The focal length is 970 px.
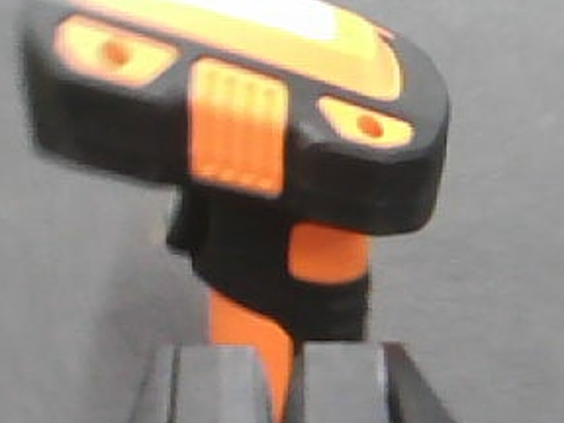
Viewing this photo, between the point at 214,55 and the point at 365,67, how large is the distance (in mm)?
41

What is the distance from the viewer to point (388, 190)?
22.8 cm

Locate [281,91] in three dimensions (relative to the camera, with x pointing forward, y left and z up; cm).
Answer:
(22.6, 0.0, 2.8)

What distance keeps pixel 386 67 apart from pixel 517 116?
0.285 metres

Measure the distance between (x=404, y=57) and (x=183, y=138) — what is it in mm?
73

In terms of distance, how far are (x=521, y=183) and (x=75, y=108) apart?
11.92 inches

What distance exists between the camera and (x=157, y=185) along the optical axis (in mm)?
226

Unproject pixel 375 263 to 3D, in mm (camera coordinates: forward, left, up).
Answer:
(420, -40, -22)

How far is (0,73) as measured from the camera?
55.1 centimetres

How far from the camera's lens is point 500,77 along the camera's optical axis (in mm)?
553

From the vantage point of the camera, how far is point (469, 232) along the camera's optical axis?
43.9 centimetres

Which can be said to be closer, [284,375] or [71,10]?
[71,10]

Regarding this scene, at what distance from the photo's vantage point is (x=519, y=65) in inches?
22.18

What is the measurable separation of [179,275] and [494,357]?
0.133m

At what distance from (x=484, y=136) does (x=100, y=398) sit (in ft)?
0.812

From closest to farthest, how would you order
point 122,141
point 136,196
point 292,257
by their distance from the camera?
point 122,141 < point 292,257 < point 136,196

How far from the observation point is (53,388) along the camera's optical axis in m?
0.364

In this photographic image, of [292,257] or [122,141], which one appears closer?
[122,141]

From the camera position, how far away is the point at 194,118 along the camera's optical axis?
216 millimetres

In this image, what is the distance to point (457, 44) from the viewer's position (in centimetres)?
58.5

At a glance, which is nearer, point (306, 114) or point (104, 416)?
point (306, 114)

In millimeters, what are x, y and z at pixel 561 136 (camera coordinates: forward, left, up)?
(503, -144, 39)

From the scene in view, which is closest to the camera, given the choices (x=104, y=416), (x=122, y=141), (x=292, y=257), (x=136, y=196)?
(x=122, y=141)
